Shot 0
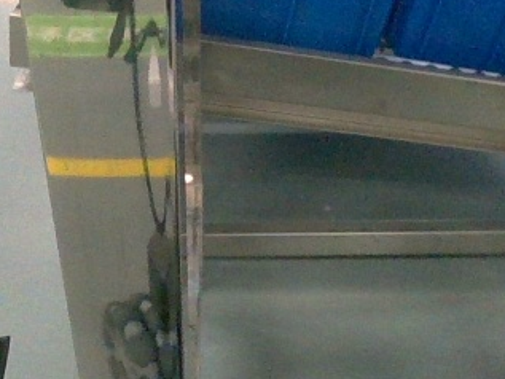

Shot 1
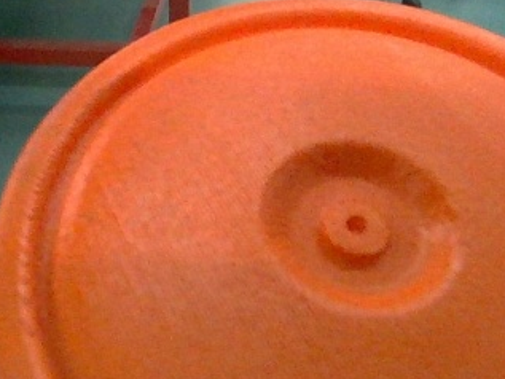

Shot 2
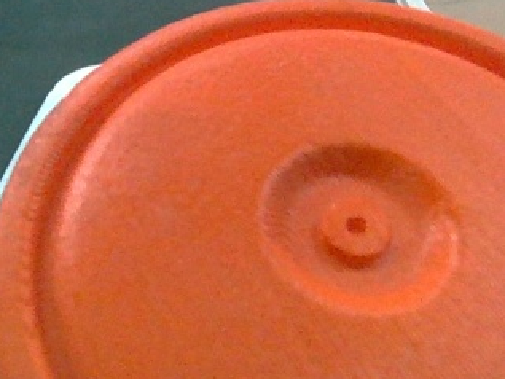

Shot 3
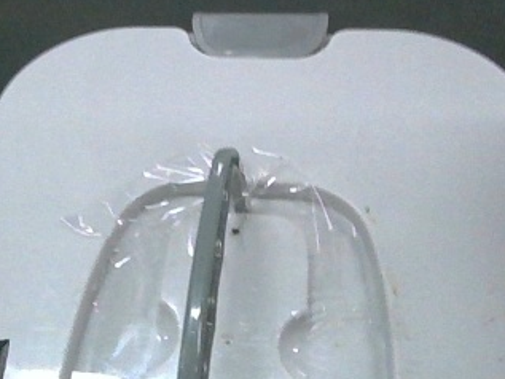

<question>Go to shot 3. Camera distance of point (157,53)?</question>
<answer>In camera coordinates, point (157,53) has a depth of 27.0 cm.</answer>
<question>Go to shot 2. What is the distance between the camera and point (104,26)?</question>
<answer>Point (104,26) appears at a camera distance of 77.7 cm.</answer>
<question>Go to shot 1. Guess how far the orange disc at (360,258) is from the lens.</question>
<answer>Seen from the camera, the orange disc at (360,258) lies at a depth of 7.7 cm.</answer>
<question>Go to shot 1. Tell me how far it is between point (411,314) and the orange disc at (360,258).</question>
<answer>Going straight from point (411,314) to the orange disc at (360,258) covers 0.8 cm.</answer>
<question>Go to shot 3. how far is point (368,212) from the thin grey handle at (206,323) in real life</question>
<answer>distance from the thin grey handle at (206,323) to point (368,212) is roughly 6.6 cm</answer>
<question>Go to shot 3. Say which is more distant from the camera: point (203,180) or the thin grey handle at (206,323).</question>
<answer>Between point (203,180) and the thin grey handle at (206,323), the greater distance from the camera belongs to point (203,180).</answer>
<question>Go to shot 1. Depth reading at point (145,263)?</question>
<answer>Point (145,263) sits 7.8 cm from the camera.</answer>
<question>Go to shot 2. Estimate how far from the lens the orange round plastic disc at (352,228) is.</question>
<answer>The range from the camera to the orange round plastic disc at (352,228) is 7.4 cm.</answer>
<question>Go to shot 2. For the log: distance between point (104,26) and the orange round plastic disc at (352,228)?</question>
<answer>As the crow flies, point (104,26) to the orange round plastic disc at (352,228) is 75.8 cm.</answer>
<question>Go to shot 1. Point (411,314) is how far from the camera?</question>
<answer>By my estimate, point (411,314) is 7.6 cm from the camera.</answer>
